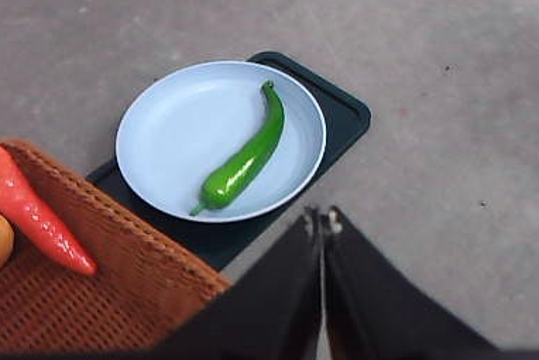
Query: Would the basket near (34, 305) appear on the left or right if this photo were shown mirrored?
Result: Right.
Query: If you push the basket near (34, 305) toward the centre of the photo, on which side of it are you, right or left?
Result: Left.
